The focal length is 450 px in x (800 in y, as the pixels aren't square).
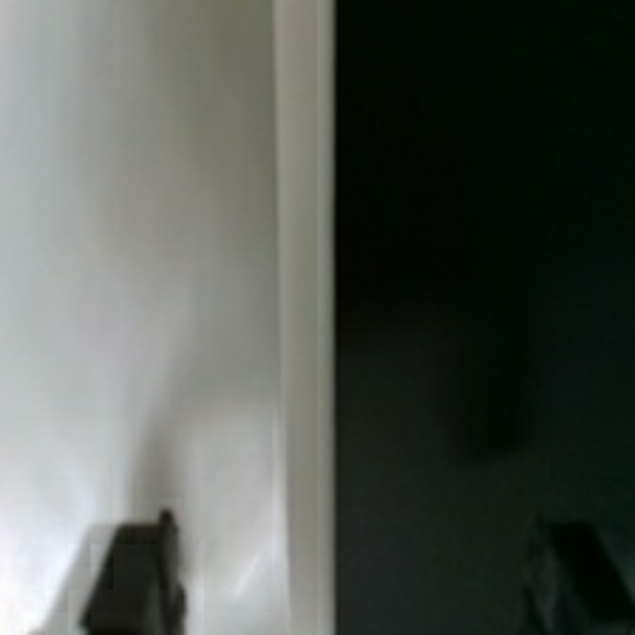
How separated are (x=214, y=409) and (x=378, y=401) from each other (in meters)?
0.032

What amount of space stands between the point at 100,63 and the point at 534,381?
8.9 cm

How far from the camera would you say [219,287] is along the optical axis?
81 mm

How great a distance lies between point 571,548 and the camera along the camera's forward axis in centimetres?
7.3

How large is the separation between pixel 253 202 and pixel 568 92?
0.060 m

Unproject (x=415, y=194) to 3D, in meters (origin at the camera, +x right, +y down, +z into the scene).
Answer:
(0.017, -0.012, 0.084)

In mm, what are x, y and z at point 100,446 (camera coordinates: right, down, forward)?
(-41, 14, 83)

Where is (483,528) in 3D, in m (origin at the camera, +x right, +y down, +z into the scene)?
(0.035, 0.027, 0.098)

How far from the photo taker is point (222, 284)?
8.1 centimetres

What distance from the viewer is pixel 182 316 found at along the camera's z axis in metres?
0.081

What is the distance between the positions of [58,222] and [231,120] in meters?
0.031

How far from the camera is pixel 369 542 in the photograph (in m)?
0.095

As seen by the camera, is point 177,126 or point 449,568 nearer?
point 177,126

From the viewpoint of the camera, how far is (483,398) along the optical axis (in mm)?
93

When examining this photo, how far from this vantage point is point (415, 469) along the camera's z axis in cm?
9.4

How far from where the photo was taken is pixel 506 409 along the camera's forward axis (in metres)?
0.094

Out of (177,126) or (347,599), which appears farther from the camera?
(347,599)

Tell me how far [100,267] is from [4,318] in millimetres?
17

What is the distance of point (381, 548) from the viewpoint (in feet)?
0.315

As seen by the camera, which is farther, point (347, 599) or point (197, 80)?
point (347, 599)
